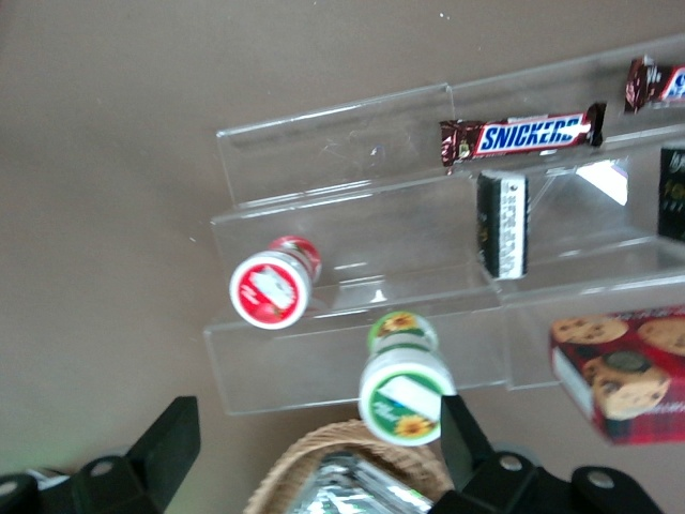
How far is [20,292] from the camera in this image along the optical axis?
0.504 m

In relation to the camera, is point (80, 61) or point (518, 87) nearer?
point (518, 87)

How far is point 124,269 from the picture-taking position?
48.4cm

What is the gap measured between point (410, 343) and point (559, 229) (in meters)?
0.249

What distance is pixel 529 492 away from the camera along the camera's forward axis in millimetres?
86

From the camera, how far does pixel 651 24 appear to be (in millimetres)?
373

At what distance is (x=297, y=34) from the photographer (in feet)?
1.326

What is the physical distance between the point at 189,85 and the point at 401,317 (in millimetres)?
327

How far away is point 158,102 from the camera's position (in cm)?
43.2

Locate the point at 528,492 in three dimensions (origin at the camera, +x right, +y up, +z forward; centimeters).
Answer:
(3.8, -4.9, 8.6)

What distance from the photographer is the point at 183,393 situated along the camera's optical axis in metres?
0.518

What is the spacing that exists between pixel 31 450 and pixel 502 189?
684 millimetres

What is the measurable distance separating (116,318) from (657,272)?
0.550m

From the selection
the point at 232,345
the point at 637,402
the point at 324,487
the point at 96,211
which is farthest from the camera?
the point at 96,211

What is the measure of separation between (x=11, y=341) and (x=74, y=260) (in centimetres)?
15.1

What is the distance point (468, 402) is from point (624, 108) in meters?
0.348

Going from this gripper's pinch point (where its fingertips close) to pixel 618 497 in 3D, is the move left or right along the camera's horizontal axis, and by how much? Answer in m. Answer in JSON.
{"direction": "right", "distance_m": 0.065}

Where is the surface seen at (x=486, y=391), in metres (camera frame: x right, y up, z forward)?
(0.162, -0.156, 0.479)

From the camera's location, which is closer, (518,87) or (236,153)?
(518,87)

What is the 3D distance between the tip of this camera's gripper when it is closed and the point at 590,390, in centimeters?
17.2

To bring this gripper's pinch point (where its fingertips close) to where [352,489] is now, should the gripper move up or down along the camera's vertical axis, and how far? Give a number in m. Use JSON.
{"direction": "down", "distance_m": 0.188}

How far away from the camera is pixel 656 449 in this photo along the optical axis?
47.6cm

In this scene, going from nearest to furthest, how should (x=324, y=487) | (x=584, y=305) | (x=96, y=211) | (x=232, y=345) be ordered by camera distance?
(x=584, y=305) → (x=232, y=345) → (x=324, y=487) → (x=96, y=211)

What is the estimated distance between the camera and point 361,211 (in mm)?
438

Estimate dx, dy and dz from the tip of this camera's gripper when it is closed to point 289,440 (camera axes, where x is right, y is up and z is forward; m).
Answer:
(-0.064, -0.178, 0.364)

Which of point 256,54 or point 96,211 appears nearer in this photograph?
point 256,54

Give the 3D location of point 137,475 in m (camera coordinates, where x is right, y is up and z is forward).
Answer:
(-0.053, -0.055, 0.103)
